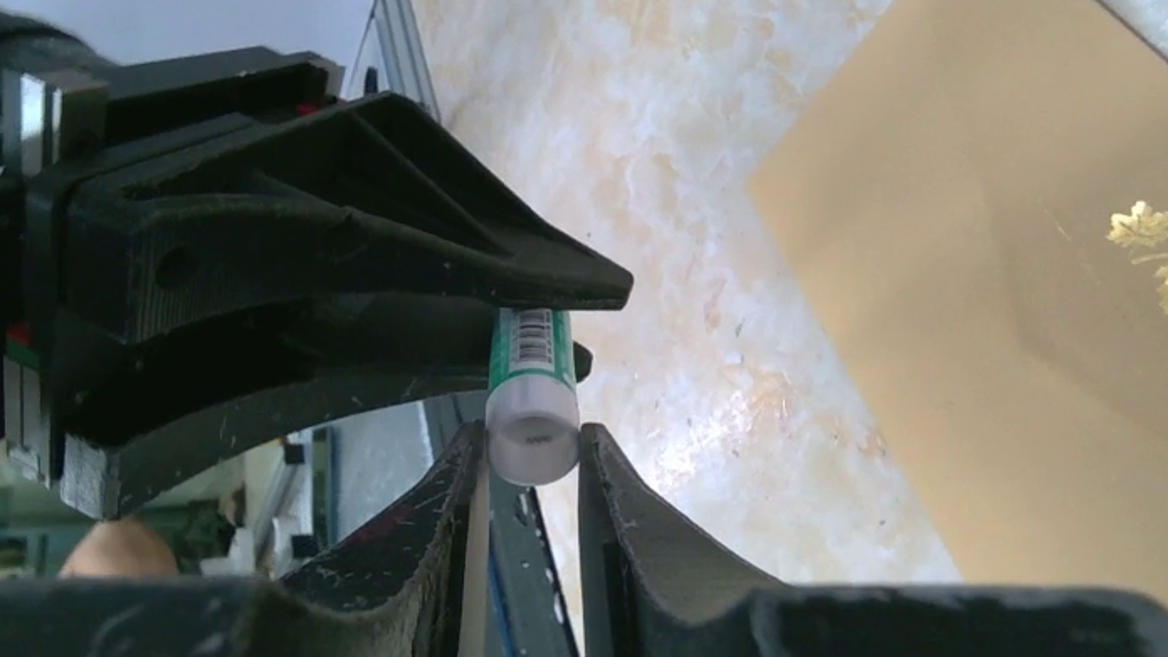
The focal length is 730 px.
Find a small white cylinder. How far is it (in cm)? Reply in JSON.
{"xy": [530, 412], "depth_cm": 14.1}
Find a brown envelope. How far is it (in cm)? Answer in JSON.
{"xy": [1046, 316], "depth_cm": 18.0}
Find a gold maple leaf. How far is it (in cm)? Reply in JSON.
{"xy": [1138, 227], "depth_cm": 16.4}
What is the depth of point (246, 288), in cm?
12.5
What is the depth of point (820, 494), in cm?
24.0
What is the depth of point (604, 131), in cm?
36.5
